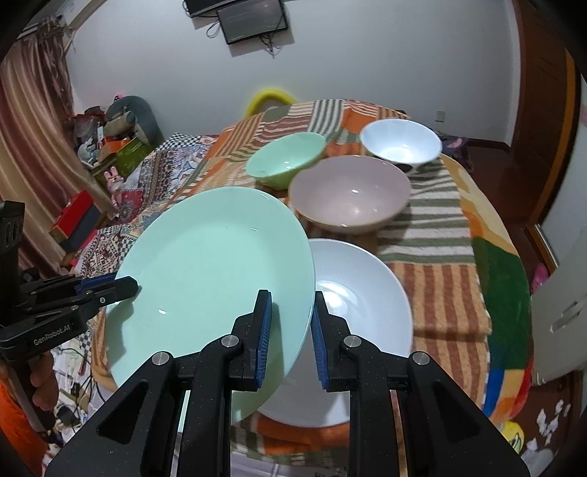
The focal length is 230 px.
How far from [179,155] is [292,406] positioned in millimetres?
1020

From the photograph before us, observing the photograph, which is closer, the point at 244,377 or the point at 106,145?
the point at 244,377

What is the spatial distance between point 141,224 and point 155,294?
27.03 inches

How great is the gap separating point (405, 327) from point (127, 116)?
6.255ft

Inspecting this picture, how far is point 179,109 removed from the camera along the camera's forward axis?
52.95 inches

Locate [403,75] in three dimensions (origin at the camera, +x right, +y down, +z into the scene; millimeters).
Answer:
(784, -1134, 1057)

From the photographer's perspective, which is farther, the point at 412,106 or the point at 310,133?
the point at 412,106

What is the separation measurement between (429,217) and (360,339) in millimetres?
247

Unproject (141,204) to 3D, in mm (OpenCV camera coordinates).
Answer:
(-647, -175, 852)

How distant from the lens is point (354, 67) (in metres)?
1.087

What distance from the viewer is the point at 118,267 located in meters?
0.611

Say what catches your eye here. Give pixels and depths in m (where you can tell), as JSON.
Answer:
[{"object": "white bowl", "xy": [400, 145], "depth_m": 0.364}, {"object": "pink bowl", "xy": [348, 194], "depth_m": 0.313}, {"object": "mint green plate", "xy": [212, 282], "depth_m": 0.150}, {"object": "white plate", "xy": [359, 304], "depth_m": 0.213}, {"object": "green bowl", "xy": [286, 157], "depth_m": 0.405}, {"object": "floor", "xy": [543, 433]}]

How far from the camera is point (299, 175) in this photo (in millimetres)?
310

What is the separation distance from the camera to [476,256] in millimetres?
206

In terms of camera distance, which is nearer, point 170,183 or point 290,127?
point 290,127

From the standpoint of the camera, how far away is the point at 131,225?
67.0 cm

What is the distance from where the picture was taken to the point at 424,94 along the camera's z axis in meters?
1.125

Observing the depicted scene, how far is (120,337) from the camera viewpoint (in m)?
0.134
